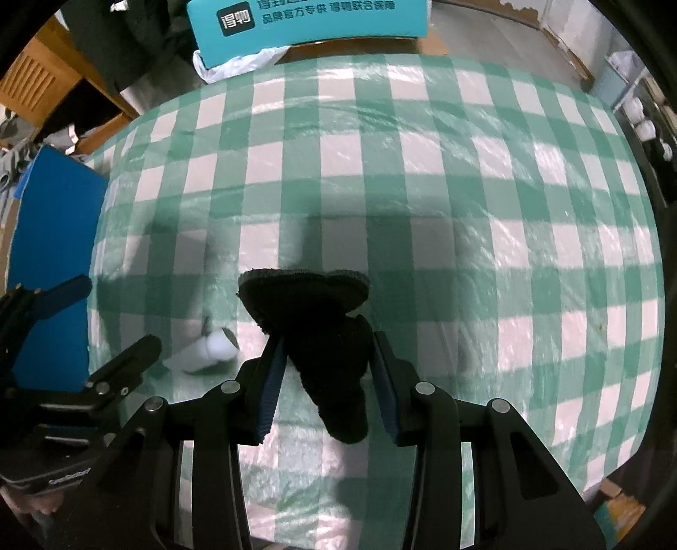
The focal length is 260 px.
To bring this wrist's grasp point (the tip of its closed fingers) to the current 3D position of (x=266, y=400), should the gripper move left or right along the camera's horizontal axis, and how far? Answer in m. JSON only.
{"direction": "left", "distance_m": 0.022}

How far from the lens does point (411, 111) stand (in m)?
0.169

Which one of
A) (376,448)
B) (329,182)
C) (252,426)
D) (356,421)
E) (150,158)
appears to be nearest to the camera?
(252,426)

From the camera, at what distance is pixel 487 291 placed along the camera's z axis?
15.0cm

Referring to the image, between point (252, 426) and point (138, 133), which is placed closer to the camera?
point (252, 426)

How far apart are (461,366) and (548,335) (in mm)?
74

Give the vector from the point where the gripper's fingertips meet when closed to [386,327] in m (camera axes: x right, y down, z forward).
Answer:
(0.035, -0.003, 0.029)

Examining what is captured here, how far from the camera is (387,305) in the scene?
0.526 ft

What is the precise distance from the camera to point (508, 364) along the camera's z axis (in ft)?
0.450

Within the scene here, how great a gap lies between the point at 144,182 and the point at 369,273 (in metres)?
0.225

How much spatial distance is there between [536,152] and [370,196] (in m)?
0.154

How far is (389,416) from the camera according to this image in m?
0.073

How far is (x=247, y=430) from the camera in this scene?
0.206ft

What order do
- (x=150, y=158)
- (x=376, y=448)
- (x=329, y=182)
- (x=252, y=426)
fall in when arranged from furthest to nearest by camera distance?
1. (x=150, y=158)
2. (x=329, y=182)
3. (x=376, y=448)
4. (x=252, y=426)

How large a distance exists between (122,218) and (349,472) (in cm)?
28.7

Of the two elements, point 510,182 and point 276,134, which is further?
point 276,134

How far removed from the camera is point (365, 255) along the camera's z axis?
168mm

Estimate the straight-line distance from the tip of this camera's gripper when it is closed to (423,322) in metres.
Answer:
0.065

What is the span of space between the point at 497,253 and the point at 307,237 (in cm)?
13.3

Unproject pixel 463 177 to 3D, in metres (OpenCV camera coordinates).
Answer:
(0.099, -0.070, 0.162)

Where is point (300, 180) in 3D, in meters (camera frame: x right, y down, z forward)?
(-0.020, -0.068, 0.182)

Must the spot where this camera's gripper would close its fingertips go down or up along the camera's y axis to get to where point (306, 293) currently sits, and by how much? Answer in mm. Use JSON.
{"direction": "up", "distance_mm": 28}

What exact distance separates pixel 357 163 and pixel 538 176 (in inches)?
5.90

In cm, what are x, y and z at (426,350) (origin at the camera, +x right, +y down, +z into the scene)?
(6.2, 4.8, 15.1)

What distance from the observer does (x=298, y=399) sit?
0.155 meters

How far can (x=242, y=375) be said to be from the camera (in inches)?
3.41

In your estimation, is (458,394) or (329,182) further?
(329,182)
